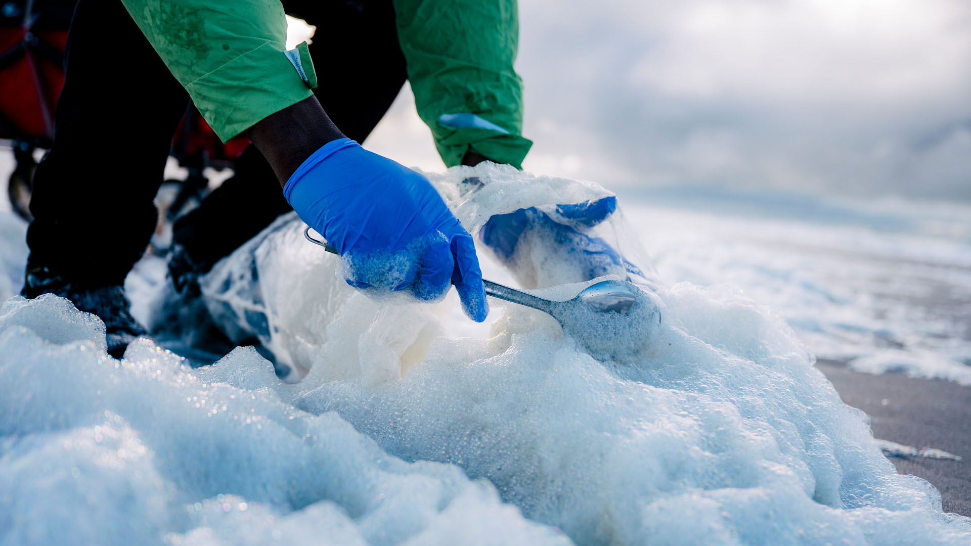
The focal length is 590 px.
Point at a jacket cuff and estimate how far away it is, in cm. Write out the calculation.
Position in the image: (250, 89)
Edges: (199, 109), (312, 65)
Span in pixels = √((312 − 199)² + (109 − 65)²) = 121 px
Actual span ≈ 8.4 cm
Distance from the camera = focal length × actual span / span in pixels = 590 × 8.4 / 121 = 41.0 cm
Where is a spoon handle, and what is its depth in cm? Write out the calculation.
Position in the image: (488, 285)
Edges: (304, 236), (550, 306)
Span in pixels = √((550 − 304)² + (306 − 236)²) = 256 px
Actual span ≈ 19.9 cm
Distance from the camera = focal length × actual span / span in pixels = 590 × 19.9 / 256 = 45.9 cm
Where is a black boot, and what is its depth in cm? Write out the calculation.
Position in the image: (91, 304)
Edges: (27, 270), (146, 334)
Span in pixels = √((146 − 27)² + (334 − 270)²) = 135 px
Actual span ≈ 12.6 cm
Distance from the camera = focal length × actual span / span in pixels = 590 × 12.6 / 135 = 55.1 cm
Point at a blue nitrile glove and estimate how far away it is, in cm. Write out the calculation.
Position in the image: (387, 225)
Edges: (303, 163), (487, 307)
Span in pixels = √((487 − 303)² + (307 − 163)²) = 234 px
Actual span ≈ 16.7 cm
Distance from the camera = focal length × actual span / span in pixels = 590 × 16.7 / 234 = 42.1 cm
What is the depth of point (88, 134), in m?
0.524
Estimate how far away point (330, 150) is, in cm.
42.2
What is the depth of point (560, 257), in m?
0.547
